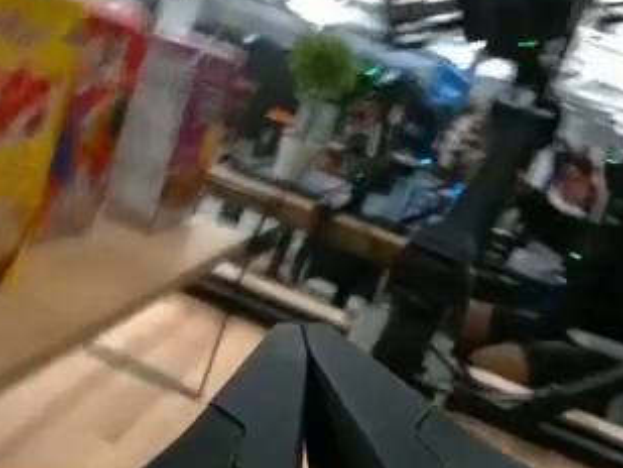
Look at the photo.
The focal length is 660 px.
pixel 335,67 depth beyond pixel 182,79 (meters) = 1.63
pixel 33,61 camera distance (meters) = 0.23
line length pixel 589,343 to pixel 513,9 (meters) = 1.77
